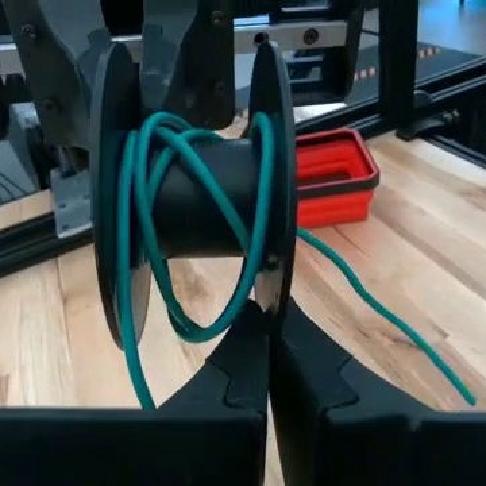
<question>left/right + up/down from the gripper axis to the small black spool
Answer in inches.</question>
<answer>Left by 0.7 inches, then up by 0.9 inches</answer>
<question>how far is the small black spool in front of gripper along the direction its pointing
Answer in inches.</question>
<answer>0.2 inches</answer>
